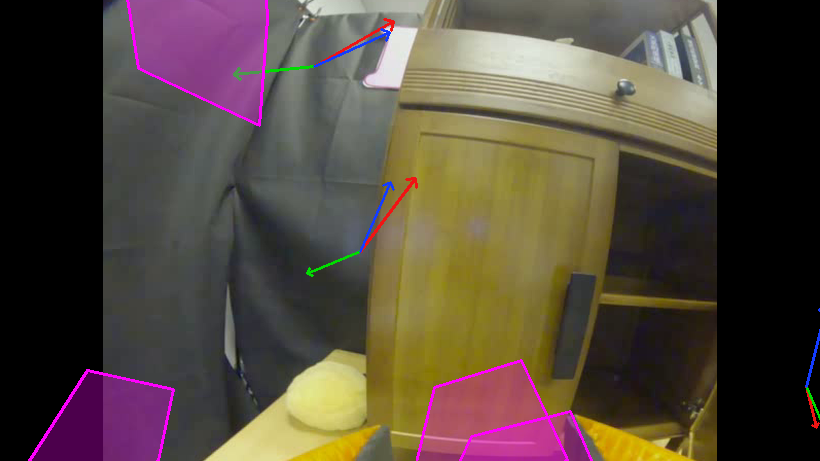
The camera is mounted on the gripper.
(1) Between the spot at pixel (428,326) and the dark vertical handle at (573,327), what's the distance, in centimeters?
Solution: 12.9
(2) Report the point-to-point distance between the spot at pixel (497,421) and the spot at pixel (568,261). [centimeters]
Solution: 19.4
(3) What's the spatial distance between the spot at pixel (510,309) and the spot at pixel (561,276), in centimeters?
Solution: 5.5
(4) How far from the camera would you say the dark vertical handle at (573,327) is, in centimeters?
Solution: 24.7
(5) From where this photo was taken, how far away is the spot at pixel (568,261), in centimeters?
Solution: 25.8
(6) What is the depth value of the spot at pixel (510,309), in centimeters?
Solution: 26.6
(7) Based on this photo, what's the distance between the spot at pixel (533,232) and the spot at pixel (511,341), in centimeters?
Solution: 11.2
